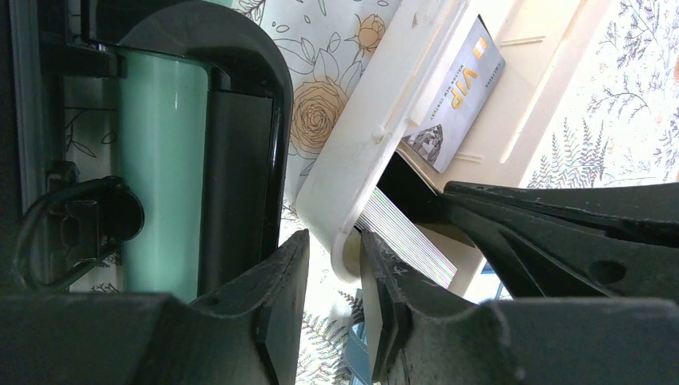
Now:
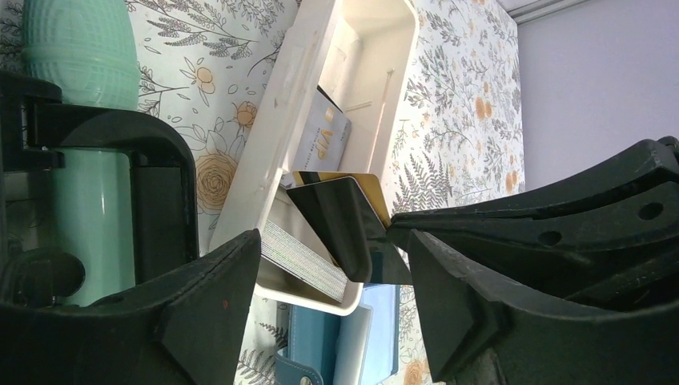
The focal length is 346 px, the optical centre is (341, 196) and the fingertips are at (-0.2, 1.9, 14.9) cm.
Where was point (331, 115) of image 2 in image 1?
[482, 50]
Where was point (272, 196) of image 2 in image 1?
[388, 156]
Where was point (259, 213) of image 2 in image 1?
[367, 175]
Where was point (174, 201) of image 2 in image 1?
[258, 142]
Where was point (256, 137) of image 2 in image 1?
[378, 67]
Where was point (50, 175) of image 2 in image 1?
[118, 85]
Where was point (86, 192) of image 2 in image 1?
[157, 113]
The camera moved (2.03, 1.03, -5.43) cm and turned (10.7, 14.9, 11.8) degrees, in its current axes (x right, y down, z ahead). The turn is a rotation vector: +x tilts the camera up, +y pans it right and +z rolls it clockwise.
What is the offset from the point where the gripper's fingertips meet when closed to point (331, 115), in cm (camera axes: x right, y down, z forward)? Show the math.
Match in image 1: (482, 50)
Lens distortion: small
Without the rotation = (482, 50) rotated by (-10.7, -14.9, -11.8) degrees = (358, 113)
Parallax in x = 358 - 331 = 27 px
Pixels from centre = 358 - 341 = 17 px
Depth = (focal length * move right - pixels from centre * move ahead) / parallax = (346 * 2.03 - 17 * (-5.43)) / 27 = (702.38 - (-92.31)) / 27 = 794.69 / 27 = 29.4 cm
Right of the camera = (x - centre x) * depth / focal length = (331 - 341) * 29.4 / 346 = -0.8 cm
Down from the camera = (y - centre y) * depth / focal length = (115 - 196) * 29.4 / 346 = -6.9 cm
Offset = (right, down, depth) - fingertips = (-0.8, -6.9, 29.4) - (-0.2, 1.9, 14.9) = (-0.6, -8.8, 14.5) cm
Is that point where the fingertips would close? no
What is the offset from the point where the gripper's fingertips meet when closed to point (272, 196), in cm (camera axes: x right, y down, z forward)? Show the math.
Match in image 1: (388, 156)
Lens distortion: small
Without the rotation = (388, 156) rotated by (-10.7, -14.9, -11.8) degrees = (295, 221)
Parallax in y = 221 - 196 = 25 px
Pixels from centre = 221 - 196 = 25 px
Depth = (focal length * move down - pixels from centre * move ahead) / parallax = (346 * 1.03 - 25 * (-5.43)) / 25 = (356.38 - (-135.75)) / 25 = 492.13 / 25 = 19.7 cm
Right of the camera = (x - centre x) * depth / focal length = (272 - 341) * 19.7 / 346 = -3.9 cm
Down from the camera = (y - centre y) * depth / focal length = (196 - 196) * 19.7 / 346 = 0.0 cm
Offset = (right, down, depth) - fingertips = (-3.9, 0.0, 19.7) - (-0.2, 1.9, 14.9) = (-3.7, -1.9, 4.8) cm
Is that point where the fingertips would close? no
